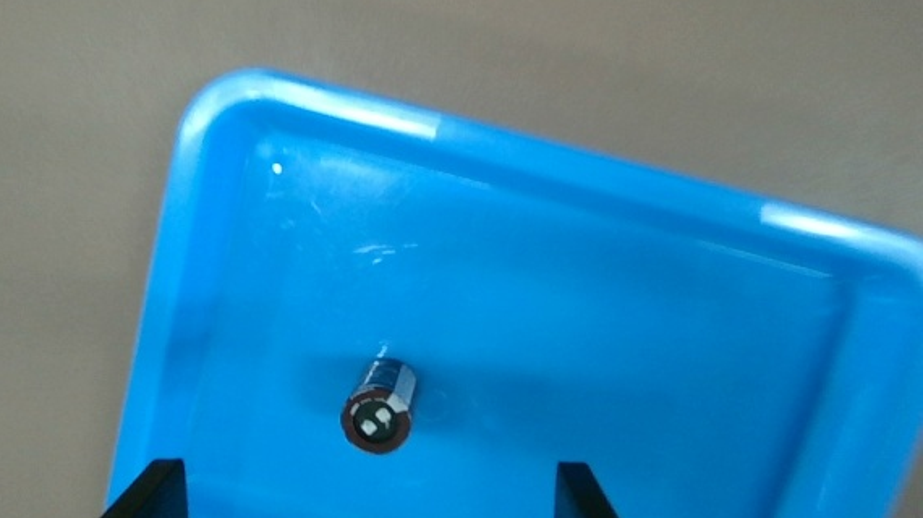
check: width of the capacitor at (378, 408) < 4 centimetres? -> yes
Tell me how far into the scene the blue tray at (713, 343) sits, measured from the camera. Round it. Spell it out. -> twenty-nine centimetres
